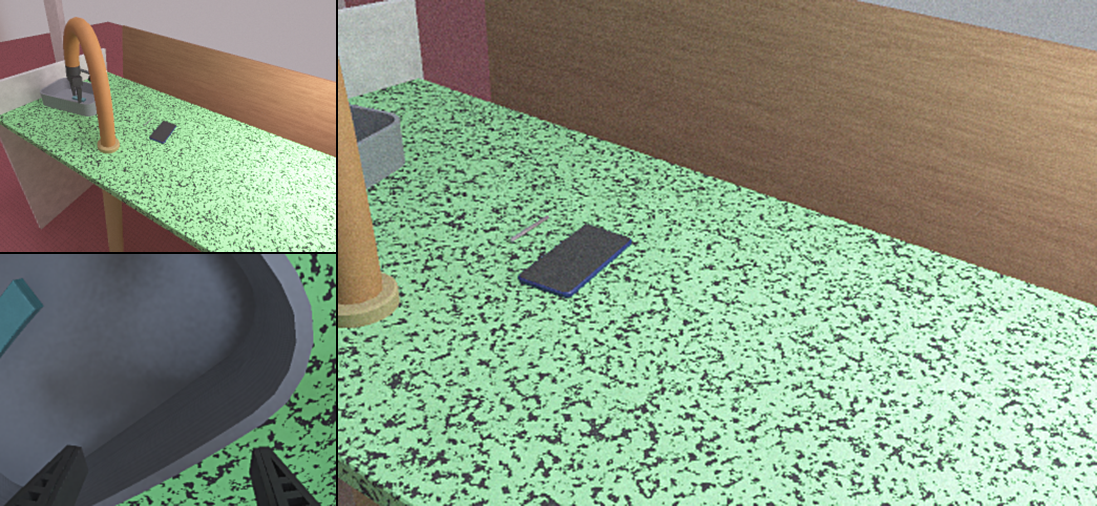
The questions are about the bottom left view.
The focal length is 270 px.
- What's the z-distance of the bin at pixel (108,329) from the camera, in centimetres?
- around 15.8 centimetres
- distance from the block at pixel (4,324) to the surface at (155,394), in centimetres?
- around 11.0 centimetres
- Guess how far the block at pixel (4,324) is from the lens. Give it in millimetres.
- around 149 millimetres
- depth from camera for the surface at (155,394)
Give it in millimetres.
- around 175 millimetres
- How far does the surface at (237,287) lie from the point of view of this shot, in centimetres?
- around 14.1 centimetres
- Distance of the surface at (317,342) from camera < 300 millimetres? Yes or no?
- yes
